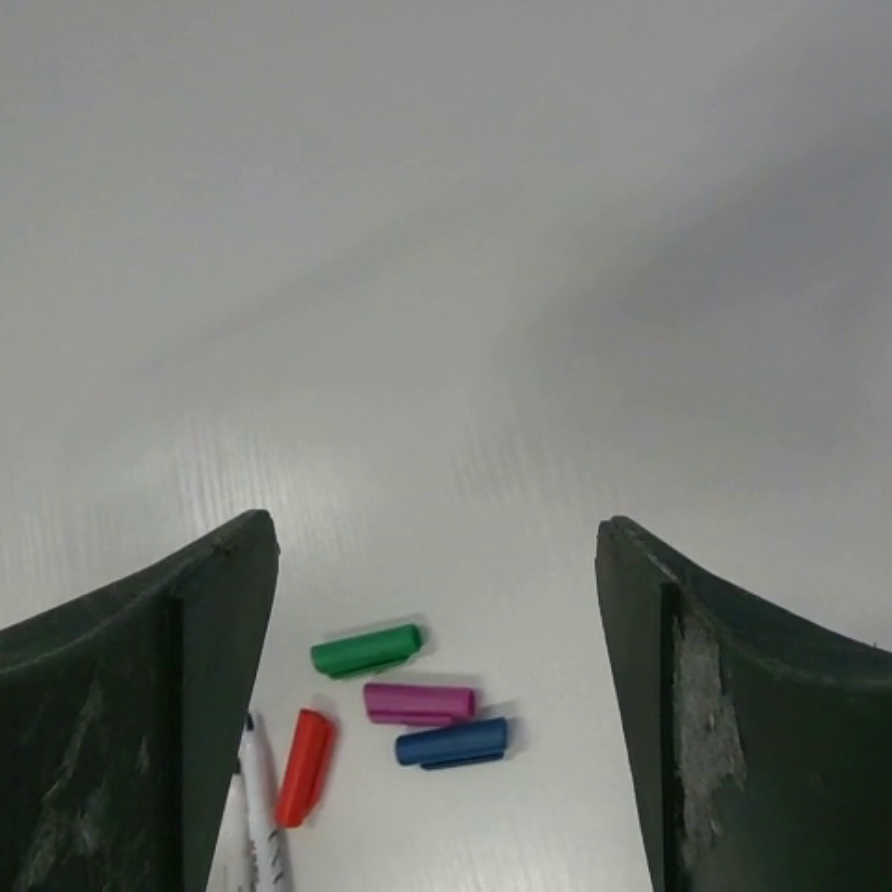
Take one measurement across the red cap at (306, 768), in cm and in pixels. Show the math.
Actual size ≈ 4.3 cm
Endpoints: (291, 828), (321, 712)
Apparent size = √((321 − 291)² + (828 − 712)²) = 120 px
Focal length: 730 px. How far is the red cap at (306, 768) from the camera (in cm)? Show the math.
Depth = focal length × actual size ÷ apparent size = 730 × 4.3 ÷ 120 = 26.2 cm
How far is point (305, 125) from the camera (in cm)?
33.2
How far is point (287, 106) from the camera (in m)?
0.336
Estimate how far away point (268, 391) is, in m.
0.312
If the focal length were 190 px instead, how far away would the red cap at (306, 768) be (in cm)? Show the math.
Depth = focal length × actual size ÷ apparent size = 190 × 4.3 ÷ 120 = 6.8 cm
